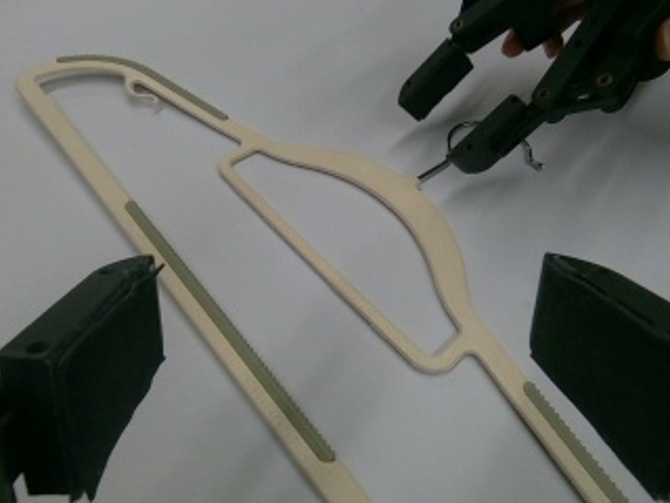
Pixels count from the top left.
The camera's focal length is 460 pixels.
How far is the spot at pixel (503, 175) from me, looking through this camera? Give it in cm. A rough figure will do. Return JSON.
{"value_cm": 25}

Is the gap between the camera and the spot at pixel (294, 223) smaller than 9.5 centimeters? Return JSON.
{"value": false}

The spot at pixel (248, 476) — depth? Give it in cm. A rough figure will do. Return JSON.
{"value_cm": 15}

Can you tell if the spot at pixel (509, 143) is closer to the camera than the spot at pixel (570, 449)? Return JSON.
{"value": false}

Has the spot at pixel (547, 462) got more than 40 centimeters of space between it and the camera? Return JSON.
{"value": false}

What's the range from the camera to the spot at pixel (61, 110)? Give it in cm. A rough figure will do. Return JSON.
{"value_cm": 26}

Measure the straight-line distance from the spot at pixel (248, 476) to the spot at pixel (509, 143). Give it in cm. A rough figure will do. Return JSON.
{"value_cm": 18}

